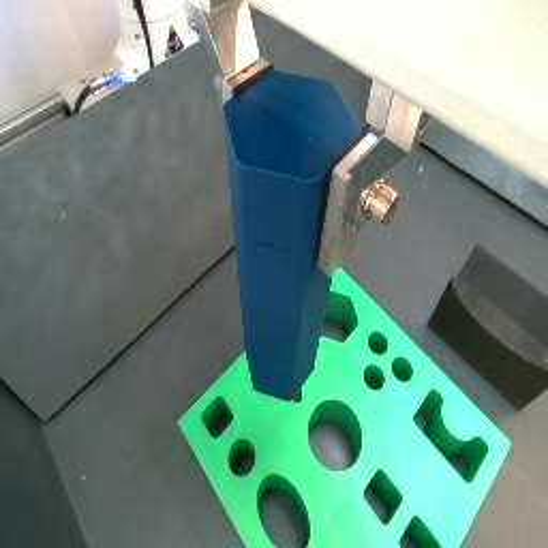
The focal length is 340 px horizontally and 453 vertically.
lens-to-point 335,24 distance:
8.1 cm
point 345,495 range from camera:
29.9 cm
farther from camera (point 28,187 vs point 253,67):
point 28,187
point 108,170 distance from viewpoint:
38.5 cm
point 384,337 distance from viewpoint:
37.1 cm
